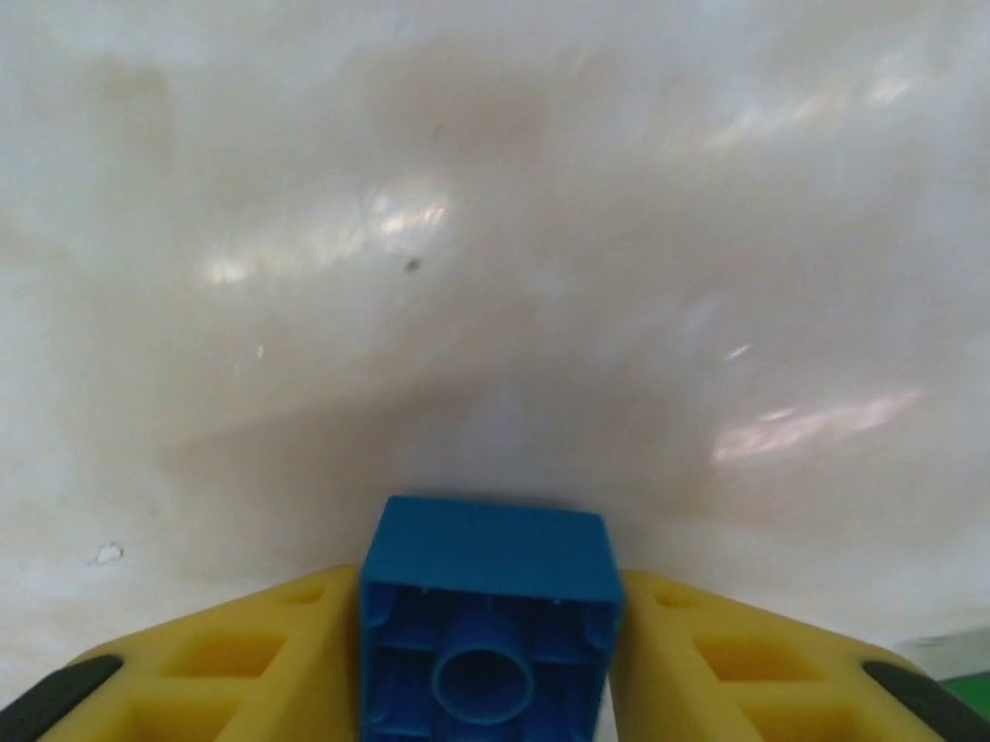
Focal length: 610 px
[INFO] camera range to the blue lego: 8.1 cm
